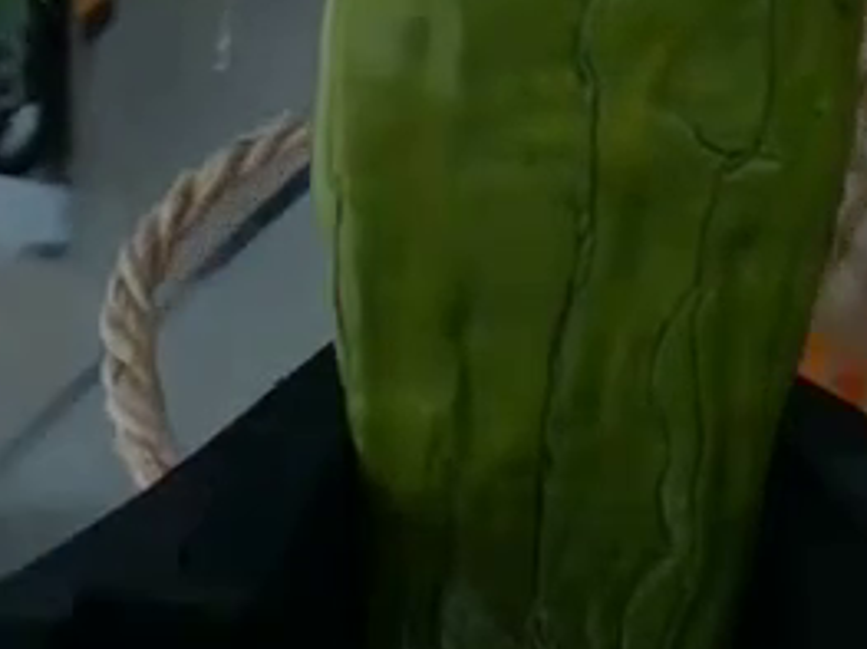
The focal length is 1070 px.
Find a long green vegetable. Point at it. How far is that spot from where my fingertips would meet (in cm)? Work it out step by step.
Where the fingertips would meet: at (549, 385), depth ~ 11.0 cm
Long green vegetable: at (591, 156), depth ~ 7.0 cm
Ahead = object depth - fingertip depth = 7.0 - 11.0 = -4.0 cm
Right of the fingertips ~ -0.1 cm
Down from the fingertips ~ -2.2 cm
Total distance = sqrt(ahead**2 + right**2 + down**2) = sqrt((-4.0)**2 + (-0.1)**2 + (-2.2)**2) = 4.6 cm
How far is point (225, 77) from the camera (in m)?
3.183
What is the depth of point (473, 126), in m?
0.070
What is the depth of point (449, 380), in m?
0.075
